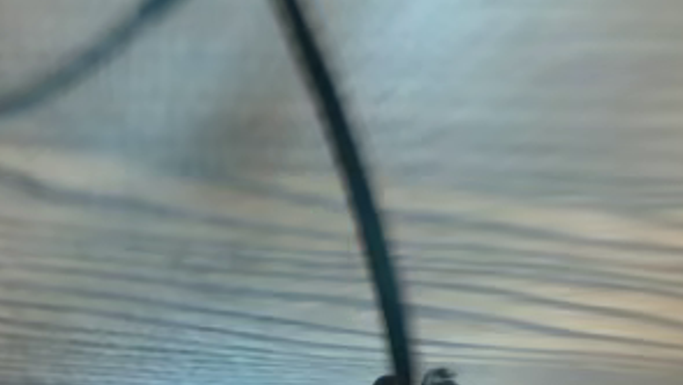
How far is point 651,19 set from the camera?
0.749ft

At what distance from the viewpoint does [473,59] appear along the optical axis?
0.229 meters

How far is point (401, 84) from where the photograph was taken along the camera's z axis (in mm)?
230

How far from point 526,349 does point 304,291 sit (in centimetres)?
7.7

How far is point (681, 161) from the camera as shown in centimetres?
23.8

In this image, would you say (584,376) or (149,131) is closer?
(149,131)

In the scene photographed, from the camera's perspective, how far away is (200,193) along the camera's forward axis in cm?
23.4

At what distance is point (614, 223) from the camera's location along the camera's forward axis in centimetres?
24.2

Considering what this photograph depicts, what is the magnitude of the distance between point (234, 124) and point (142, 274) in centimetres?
5.4

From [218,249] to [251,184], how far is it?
23 mm

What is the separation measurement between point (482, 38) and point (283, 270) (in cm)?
9.5

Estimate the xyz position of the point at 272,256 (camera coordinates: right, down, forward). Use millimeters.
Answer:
(-21, 19, 239)

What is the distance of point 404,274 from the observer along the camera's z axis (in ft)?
0.794

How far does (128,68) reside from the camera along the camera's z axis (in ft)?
0.741

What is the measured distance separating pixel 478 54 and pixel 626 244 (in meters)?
0.081

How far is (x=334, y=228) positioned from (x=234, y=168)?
3.6 centimetres

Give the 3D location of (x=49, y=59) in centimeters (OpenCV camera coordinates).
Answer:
(-8.3, -3.9, 22.5)

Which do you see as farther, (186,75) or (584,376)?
(584,376)

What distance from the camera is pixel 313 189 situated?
23.5 centimetres

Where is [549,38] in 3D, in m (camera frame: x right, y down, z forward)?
(0.065, -0.048, 0.228)
